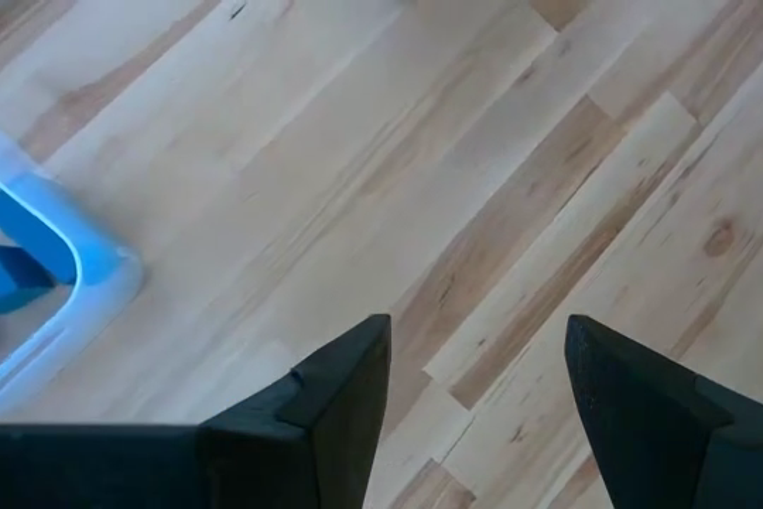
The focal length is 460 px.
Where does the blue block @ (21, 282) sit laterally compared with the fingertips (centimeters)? 24.9 cm to the left
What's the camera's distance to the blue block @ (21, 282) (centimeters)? Approximately 25.5 cm
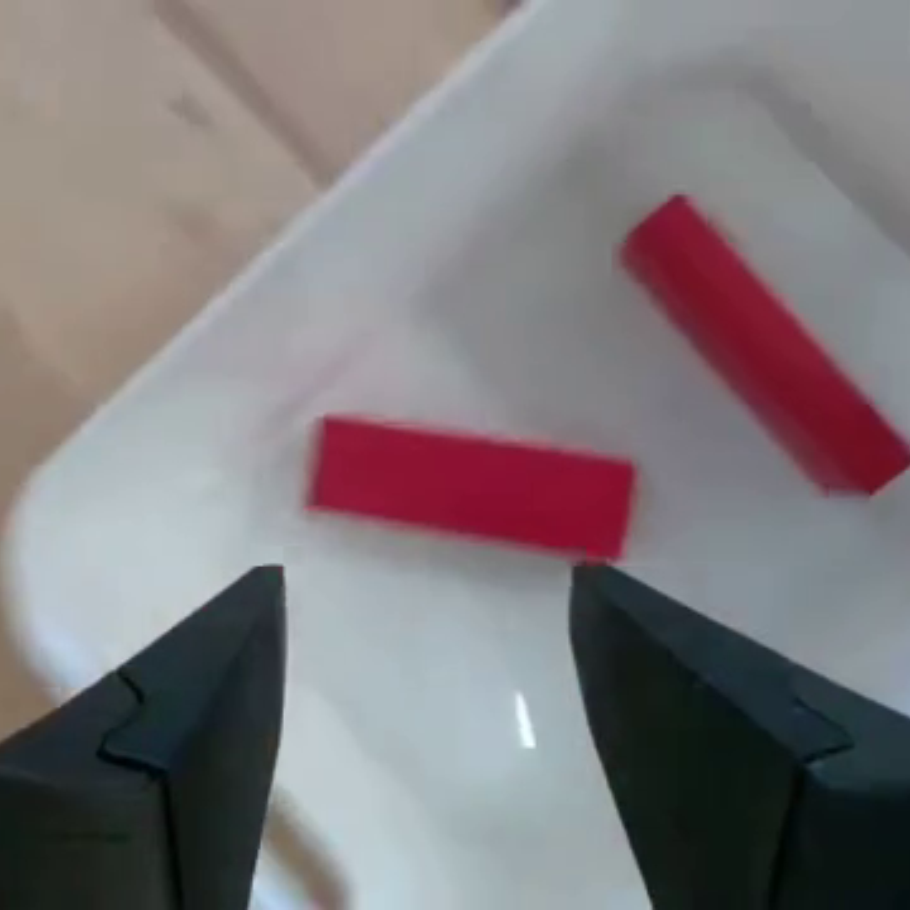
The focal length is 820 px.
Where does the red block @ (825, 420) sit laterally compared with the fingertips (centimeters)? 9.4 cm to the right
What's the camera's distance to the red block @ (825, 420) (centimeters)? Approximately 18.2 cm
